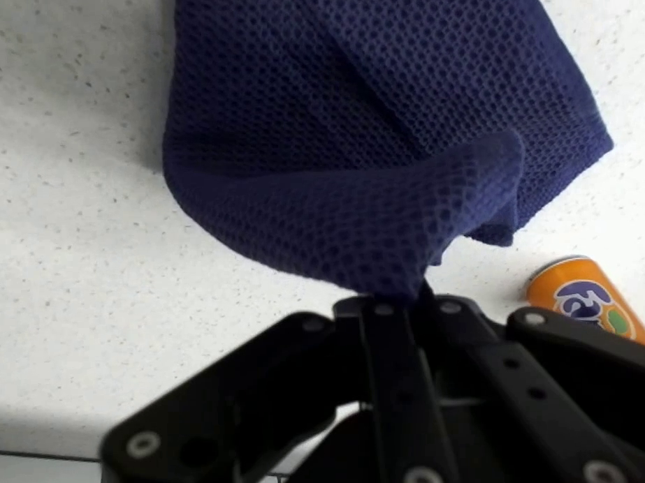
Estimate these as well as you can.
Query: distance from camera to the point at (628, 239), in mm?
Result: 388 mm, roughly.
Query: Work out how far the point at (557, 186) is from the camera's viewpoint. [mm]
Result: The depth is 305 mm.
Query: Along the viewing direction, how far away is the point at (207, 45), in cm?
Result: Its depth is about 21.1 cm.
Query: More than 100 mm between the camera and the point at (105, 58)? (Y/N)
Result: Y
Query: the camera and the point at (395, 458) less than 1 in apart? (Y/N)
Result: N
